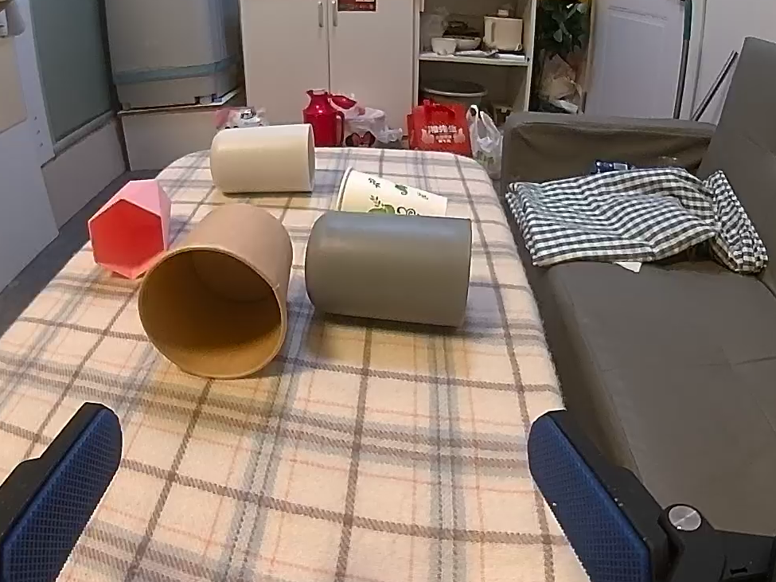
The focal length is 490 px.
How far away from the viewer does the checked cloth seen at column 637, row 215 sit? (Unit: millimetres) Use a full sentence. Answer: Looking through the camera, the checked cloth seen at column 637, row 215 is about 789mm away.
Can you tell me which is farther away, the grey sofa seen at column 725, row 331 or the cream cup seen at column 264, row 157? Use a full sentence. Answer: From the camera's viewpoint, the farther of the grey sofa seen at column 725, row 331 and the cream cup seen at column 264, row 157 is the grey sofa.
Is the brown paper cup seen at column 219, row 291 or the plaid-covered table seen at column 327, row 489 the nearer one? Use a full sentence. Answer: Between the brown paper cup seen at column 219, row 291 and the plaid-covered table seen at column 327, row 489, the one more in the foreground is the plaid-covered table.
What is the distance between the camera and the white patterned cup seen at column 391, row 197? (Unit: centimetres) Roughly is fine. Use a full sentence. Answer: The distance between the lens and the white patterned cup seen at column 391, row 197 is 36cm.
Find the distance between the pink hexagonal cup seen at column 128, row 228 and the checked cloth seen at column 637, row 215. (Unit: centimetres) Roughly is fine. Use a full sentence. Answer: The segment joining the pink hexagonal cup seen at column 128, row 228 and the checked cloth seen at column 637, row 215 has a length of 86cm.
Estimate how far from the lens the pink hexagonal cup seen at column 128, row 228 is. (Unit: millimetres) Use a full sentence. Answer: The camera is separated from the pink hexagonal cup seen at column 128, row 228 by 369mm.
